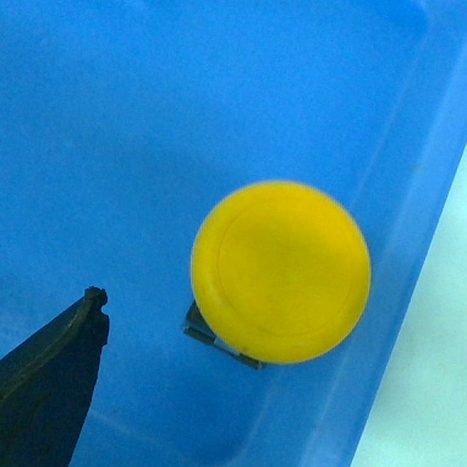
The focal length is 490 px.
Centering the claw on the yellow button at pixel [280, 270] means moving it 0.005 meters to the left and 0.008 meters up.
